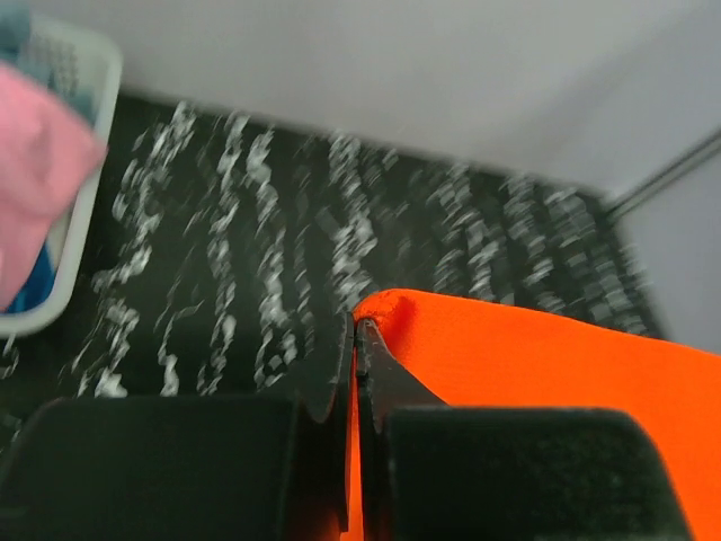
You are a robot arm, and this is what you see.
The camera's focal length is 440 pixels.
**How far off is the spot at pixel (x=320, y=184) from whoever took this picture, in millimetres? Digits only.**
644

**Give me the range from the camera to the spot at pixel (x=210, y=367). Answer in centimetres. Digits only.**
46.4

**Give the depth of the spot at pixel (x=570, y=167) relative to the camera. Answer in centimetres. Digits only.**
83.8

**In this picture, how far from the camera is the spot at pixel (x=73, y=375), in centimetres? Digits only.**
41.4

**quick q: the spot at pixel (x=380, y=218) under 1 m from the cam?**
Yes

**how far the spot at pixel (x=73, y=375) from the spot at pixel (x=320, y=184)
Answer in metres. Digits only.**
0.389

